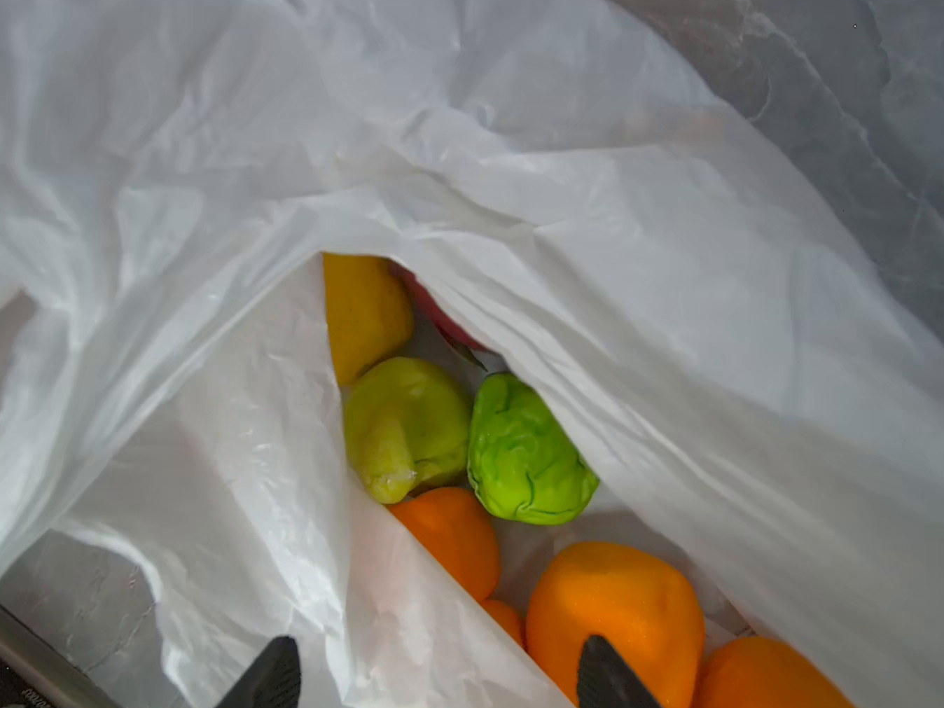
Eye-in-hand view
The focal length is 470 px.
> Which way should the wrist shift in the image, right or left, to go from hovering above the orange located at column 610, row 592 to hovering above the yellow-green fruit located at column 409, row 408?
Left.
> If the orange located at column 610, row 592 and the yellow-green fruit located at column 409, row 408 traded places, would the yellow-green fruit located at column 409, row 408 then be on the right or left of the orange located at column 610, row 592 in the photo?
Right.
